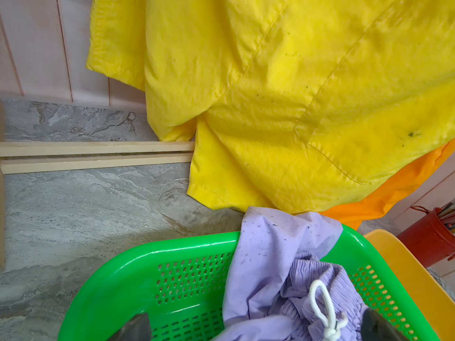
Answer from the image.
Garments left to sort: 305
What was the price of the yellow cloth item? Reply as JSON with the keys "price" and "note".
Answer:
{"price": null, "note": "The price can't be told from the photo."}
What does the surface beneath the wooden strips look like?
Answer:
It is a grey, stone-like surface with a marbled pattern.
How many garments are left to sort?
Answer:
305 garments
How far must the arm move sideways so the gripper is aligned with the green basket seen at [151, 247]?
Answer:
3.7 inches left
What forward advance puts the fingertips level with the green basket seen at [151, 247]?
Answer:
3.8 inches
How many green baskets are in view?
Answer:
There is one green basket.
